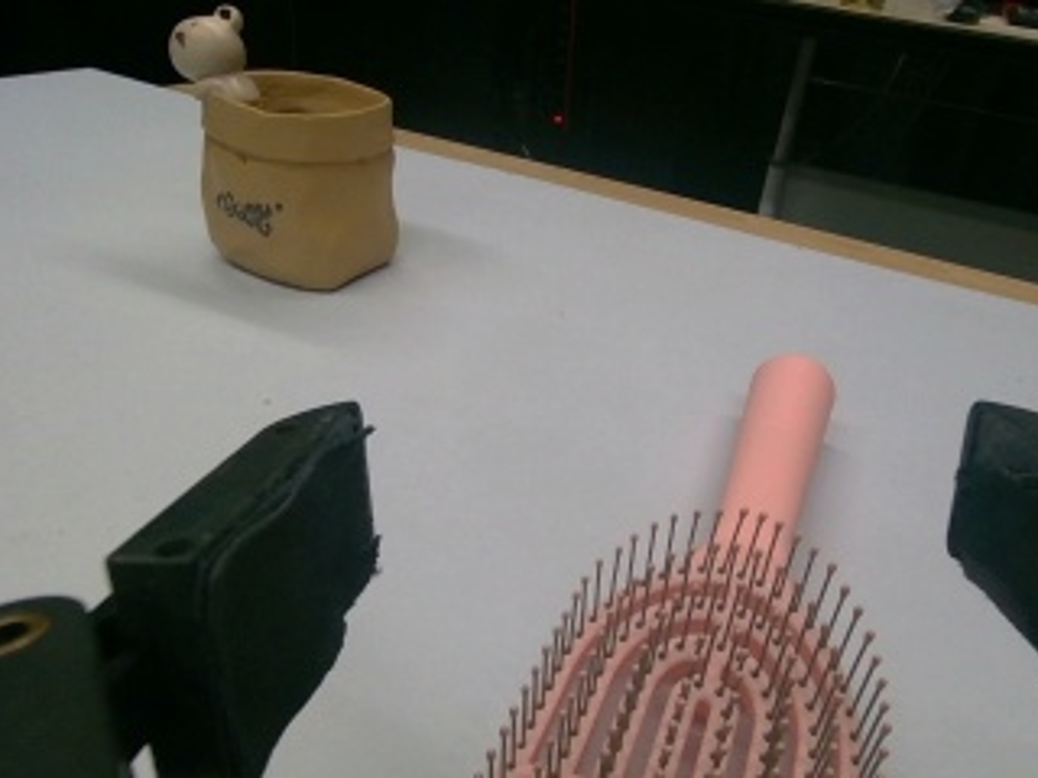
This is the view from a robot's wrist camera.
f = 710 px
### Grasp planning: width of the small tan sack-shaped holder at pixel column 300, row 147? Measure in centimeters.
Approx. 7.9 cm.

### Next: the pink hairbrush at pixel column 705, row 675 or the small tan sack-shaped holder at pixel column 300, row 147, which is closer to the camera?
The pink hairbrush.

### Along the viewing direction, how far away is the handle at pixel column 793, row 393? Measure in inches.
Approx. 9.2 in.

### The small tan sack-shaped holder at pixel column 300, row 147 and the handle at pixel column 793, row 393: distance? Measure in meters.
Approx. 0.211 m.

